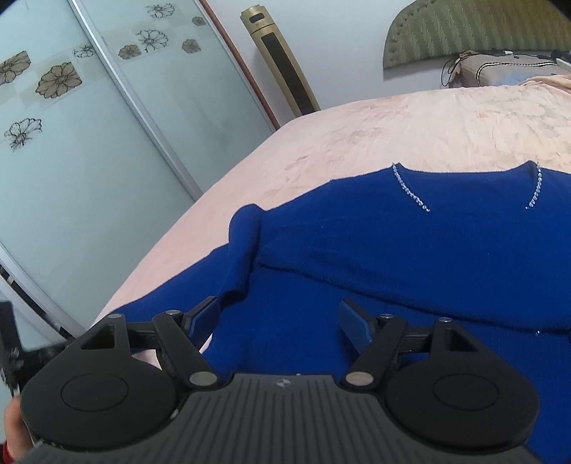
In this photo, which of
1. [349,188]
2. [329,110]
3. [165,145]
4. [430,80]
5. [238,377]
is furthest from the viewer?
[430,80]

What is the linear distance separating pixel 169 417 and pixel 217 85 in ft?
4.71

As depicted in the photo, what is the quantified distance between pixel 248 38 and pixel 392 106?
1179mm

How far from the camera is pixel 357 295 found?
0.20 metres

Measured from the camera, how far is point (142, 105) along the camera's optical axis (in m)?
0.81

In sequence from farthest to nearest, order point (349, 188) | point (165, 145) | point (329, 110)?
point (165, 145), point (329, 110), point (349, 188)

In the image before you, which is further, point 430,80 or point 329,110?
point 430,80

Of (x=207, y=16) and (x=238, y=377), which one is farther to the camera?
(x=207, y=16)

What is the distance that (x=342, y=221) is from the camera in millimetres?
281

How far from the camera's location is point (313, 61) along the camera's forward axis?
3.963 ft

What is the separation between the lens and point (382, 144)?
0.40 m

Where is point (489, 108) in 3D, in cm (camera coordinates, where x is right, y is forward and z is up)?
(38.3, 33.7, 24.2)

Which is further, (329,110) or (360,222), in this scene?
(329,110)

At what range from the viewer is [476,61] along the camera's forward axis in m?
0.69

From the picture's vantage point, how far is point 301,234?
28.7 centimetres

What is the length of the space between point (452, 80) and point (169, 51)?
1.30m

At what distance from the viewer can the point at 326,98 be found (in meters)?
1.34

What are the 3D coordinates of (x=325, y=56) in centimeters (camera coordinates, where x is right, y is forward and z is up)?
(22.5, 116.0, 96.9)

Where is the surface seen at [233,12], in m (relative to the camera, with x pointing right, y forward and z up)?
(-0.283, 1.092, 1.298)

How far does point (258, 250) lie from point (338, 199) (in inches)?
4.47

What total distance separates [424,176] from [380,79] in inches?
46.99

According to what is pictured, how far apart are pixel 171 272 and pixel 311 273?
25.5cm

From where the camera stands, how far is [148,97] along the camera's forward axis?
2.736 feet
